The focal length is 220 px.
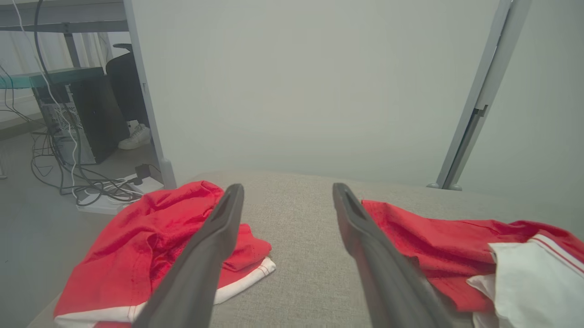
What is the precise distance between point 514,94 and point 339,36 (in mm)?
513

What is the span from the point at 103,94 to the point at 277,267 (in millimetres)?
1763

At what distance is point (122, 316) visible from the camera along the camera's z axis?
7.51 inches

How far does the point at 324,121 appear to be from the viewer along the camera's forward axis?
0.698 meters

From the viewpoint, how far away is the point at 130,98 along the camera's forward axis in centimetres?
160.3

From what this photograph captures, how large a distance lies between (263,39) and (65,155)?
4.222 ft

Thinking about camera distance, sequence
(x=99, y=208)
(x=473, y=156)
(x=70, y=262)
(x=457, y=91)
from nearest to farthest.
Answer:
(x=457, y=91)
(x=473, y=156)
(x=70, y=262)
(x=99, y=208)

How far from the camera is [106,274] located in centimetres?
22.2

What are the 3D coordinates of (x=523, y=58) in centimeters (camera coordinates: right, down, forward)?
(60.8, -30.5, 55.2)

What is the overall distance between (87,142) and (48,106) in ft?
0.786

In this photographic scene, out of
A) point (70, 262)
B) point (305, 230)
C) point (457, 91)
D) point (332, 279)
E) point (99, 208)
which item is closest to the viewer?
point (332, 279)

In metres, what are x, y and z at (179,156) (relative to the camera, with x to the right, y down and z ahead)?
(-0.412, -0.067, 0.826)

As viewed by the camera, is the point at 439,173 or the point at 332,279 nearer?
the point at 332,279

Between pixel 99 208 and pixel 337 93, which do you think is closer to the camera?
pixel 337 93

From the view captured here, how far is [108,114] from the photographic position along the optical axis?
146.5cm

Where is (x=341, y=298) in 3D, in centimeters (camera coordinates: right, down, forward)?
(5.2, 12.9, 23.0)

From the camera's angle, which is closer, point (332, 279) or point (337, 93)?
point (332, 279)

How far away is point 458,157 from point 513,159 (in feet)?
0.519

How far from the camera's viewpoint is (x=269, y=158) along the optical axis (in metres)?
0.780

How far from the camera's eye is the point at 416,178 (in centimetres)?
74.2

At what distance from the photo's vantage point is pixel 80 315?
192mm

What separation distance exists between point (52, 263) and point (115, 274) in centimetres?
88.4

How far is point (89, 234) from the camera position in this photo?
0.877 meters
